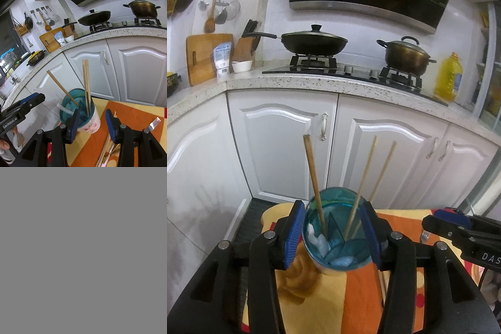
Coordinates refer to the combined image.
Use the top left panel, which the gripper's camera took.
So how far away from us is the fork @ (153, 123) in this picture in inches? Just the number. 6.5
Between the white spoon @ (65, 109) and the surface at (56, 52), how much farther out is the latter in inches? Just the number. 15.4
Is the camera more than 10 inches away from the surface at (44, 105)? Return a boolean. true
What's the camera's distance to the surface at (125, 39) in inches? Just the number. 13.6
